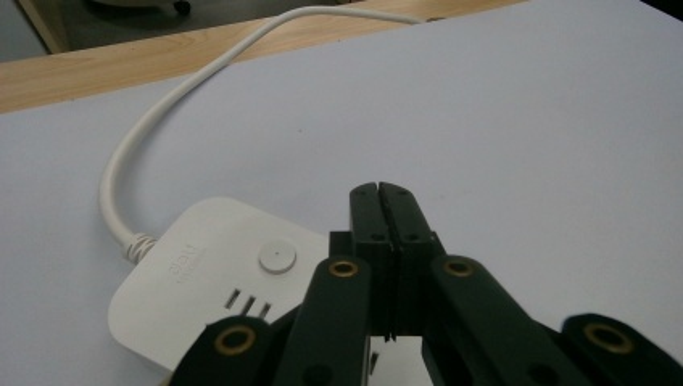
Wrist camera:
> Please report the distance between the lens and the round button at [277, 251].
13.8cm
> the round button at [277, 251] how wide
1.4cm
